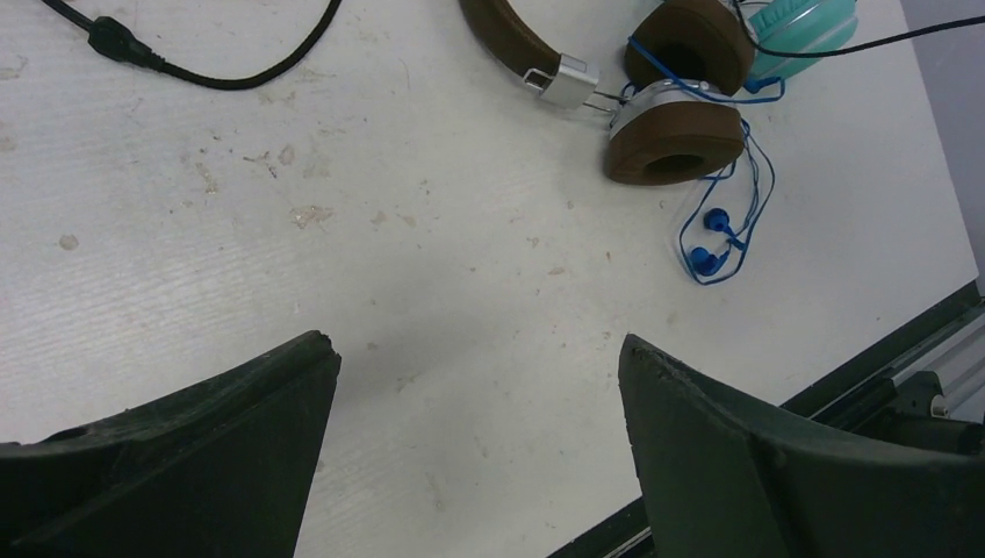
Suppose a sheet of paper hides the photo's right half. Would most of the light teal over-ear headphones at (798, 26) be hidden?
Yes
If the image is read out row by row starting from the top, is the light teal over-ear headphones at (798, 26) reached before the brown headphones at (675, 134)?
Yes
